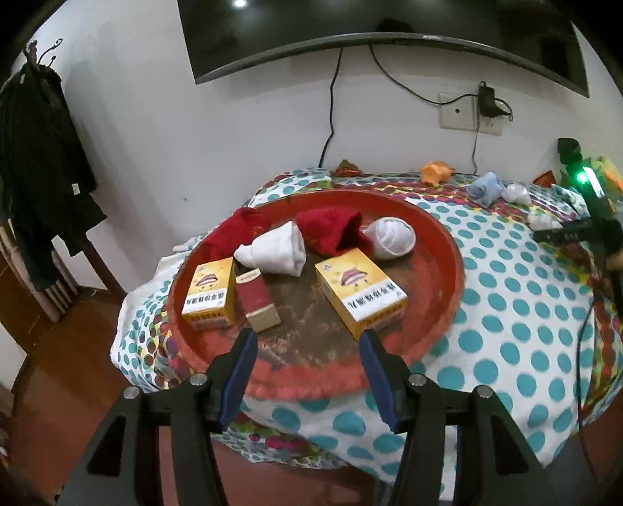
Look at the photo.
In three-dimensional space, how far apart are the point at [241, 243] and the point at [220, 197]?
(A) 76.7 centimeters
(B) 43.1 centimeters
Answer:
B
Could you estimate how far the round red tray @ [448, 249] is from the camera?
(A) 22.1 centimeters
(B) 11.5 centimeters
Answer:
A
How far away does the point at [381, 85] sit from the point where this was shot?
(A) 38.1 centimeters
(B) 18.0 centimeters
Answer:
A
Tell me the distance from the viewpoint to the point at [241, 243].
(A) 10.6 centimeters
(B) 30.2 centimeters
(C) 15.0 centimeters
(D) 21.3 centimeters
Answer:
B
